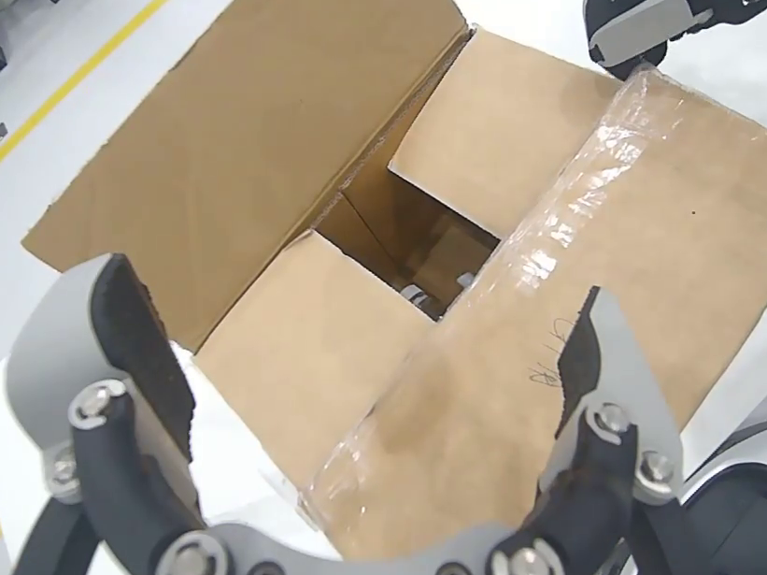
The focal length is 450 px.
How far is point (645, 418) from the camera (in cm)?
8.6
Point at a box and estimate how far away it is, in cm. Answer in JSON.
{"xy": [341, 147], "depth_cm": 31.2}
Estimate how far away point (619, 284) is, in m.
0.223
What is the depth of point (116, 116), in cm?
174.4
